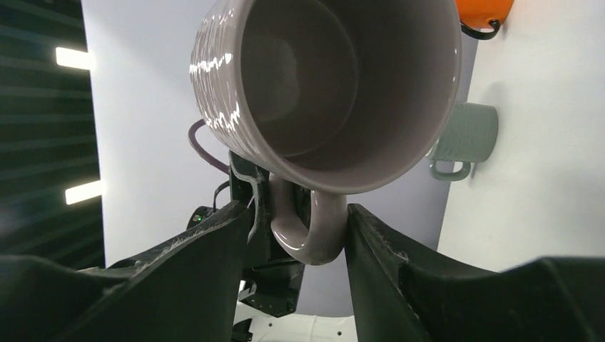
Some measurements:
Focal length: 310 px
[request] If the pale grey-green mug seen at x=465, y=144 is pushed straight away from the grey mug seen at x=324, y=75, which way does the pale grey-green mug seen at x=465, y=144 slide in the image, left or right?
1. right
2. left
[reply] 1.
[request] If the camera image were flipped horizontally, on which side of the pale grey-green mug seen at x=465, y=144 would the grey mug seen at x=324, y=75 appear, right or left?
1. left
2. right
[reply] 2.
